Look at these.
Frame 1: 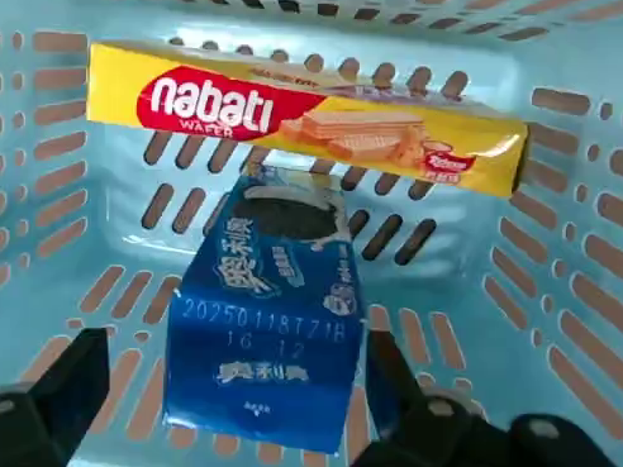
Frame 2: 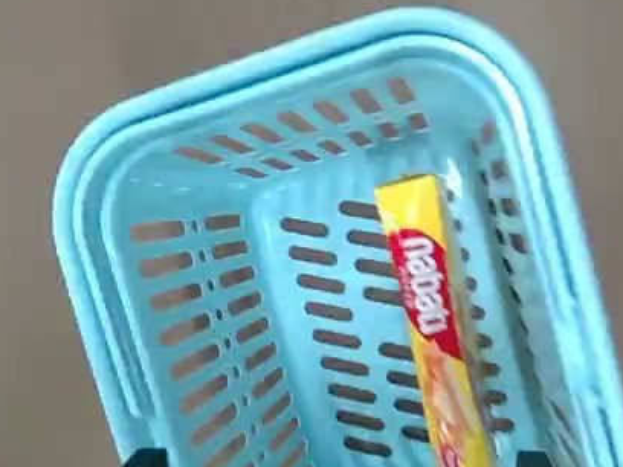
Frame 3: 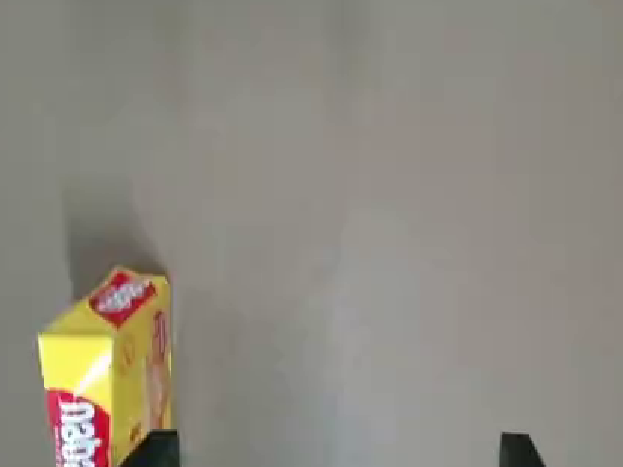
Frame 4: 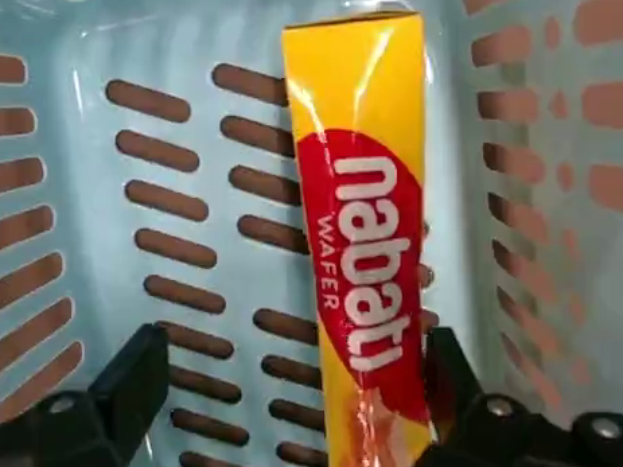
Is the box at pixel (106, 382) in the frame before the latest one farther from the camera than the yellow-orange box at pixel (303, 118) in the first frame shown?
yes

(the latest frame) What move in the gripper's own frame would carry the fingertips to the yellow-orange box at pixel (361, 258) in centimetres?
1.8 centimetres right, 2.8 centimetres up and 0.8 centimetres back

